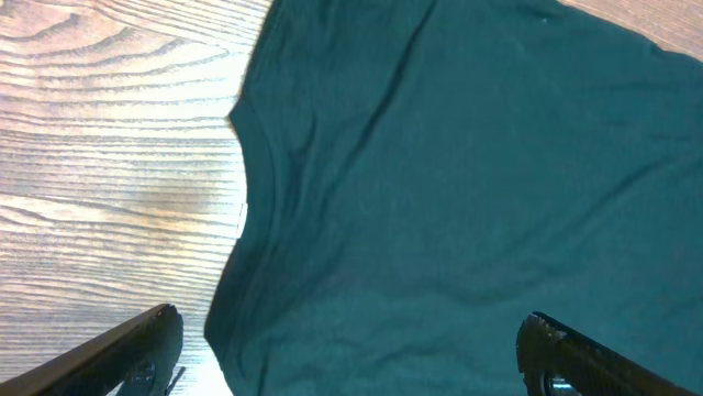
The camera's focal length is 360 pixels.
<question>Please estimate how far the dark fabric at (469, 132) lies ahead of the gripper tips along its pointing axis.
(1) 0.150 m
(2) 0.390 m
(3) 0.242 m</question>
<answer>(3)</answer>
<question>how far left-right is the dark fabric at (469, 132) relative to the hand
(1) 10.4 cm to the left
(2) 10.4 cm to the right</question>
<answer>(2)</answer>
